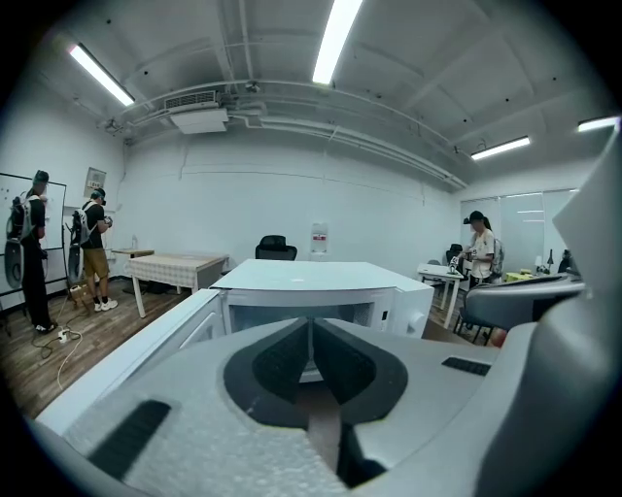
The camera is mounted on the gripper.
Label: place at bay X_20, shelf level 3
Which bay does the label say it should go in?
The label says it should go in bay X_20.

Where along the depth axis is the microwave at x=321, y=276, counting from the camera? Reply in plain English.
Maybe 0.34 metres.

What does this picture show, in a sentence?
It shows a gripper in front of an open white appliance in a room where several people in caps are standing.

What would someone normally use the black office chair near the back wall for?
Sitting on, usually at a desk.

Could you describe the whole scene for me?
This is a wide fisheye view of a bright room with pale walls, a wood-look floor and long ceiling lights. A dark two-jawed gripper is in the foreground in front of a white appliance with its door open. Two people stand on the left and another stands on the right, with tables on both sides of the room.

